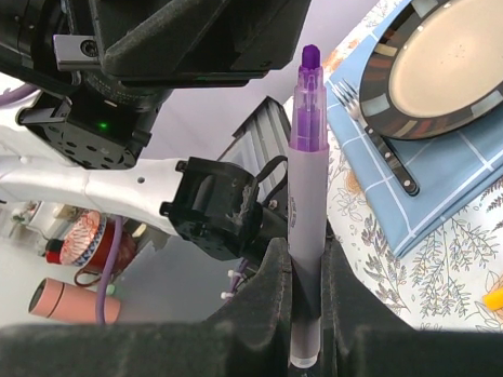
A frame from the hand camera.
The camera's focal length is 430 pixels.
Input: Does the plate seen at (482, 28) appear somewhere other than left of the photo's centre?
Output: Yes
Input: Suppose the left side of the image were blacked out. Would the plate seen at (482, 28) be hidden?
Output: No
